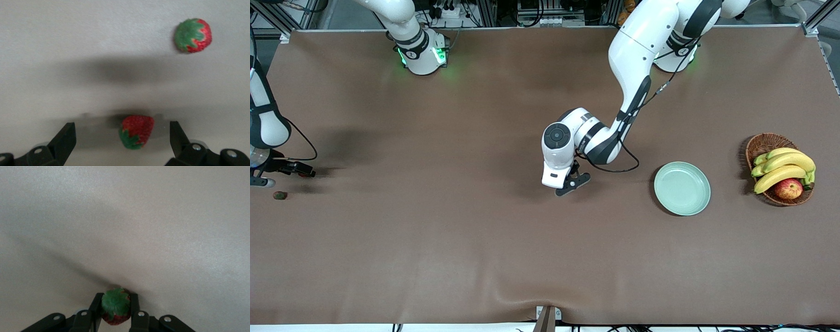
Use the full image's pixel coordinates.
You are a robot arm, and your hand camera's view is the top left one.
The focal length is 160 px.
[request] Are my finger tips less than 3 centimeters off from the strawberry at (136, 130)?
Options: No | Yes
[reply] Yes
